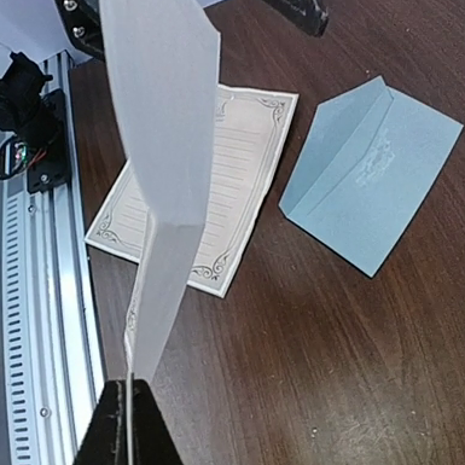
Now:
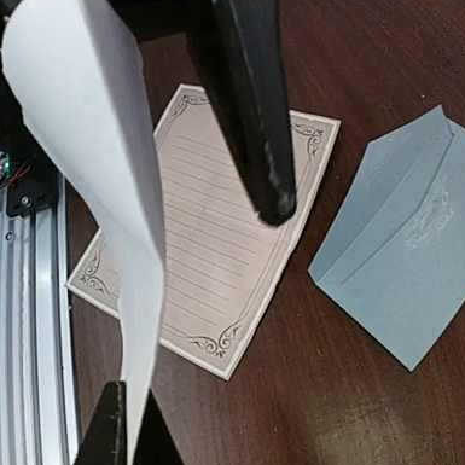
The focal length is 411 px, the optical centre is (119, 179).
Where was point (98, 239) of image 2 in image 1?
[109, 201]
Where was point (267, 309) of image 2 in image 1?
[249, 240]
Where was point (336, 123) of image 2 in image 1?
[295, 96]
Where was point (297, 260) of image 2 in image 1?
[270, 200]
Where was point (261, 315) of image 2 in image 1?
[245, 245]
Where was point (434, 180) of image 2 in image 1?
[377, 133]
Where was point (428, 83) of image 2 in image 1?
[371, 60]
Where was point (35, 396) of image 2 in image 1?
[62, 335]
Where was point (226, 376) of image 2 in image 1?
[221, 294]
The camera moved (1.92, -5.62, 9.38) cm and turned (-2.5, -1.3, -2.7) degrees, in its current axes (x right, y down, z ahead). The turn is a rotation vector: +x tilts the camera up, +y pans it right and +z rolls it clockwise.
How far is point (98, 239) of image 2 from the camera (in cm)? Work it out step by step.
Same point in image 1: (109, 201)
Lens distortion: small
Without the rotation = (109, 201) rotated by (2.5, 1.3, 2.7) degrees = (118, 183)
Parallax in y = 183 - 239 = -56 px
Pixels from centre = 183 - 179 = 4 px
Depth = (focal length * move down - pixels from centre * move ahead) / parallax = (411 * (-5.62) - 4 * 9.38) / (-56) = (-2309.82 - 37.52) / (-56) = -2347.34 / (-56) = 41.9 cm
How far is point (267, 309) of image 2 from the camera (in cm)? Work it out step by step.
Same point in image 1: (249, 240)
Lens distortion: too large to triangulate
Estimated depth: about 31.3 cm
